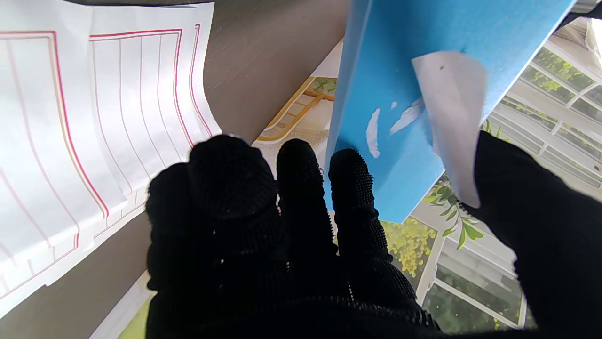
Estimate the camera's range to the spot at (469, 267). (in inches) Tell me briefly.
Answer: Relative to the camera, the spot at (469, 267) sits at a depth of 18.7 in.
How far does the spot at (25, 317) lie from the point of view of this shot, in inches? Tell me briefly.
Answer: From the lens, the spot at (25, 317) is about 9.2 in away.
need distance the spot at (25, 317) to the spot at (400, 125)
(in inches) Tell me briefly.
Answer: Between the spot at (25, 317) and the spot at (400, 125), the distance is 14.3 in.
How far into the scene is the spot at (431, 215), counting from the camera, in inches? Tell me briefly.
Answer: Measured from the camera, the spot at (431, 215) is 20.2 in away.
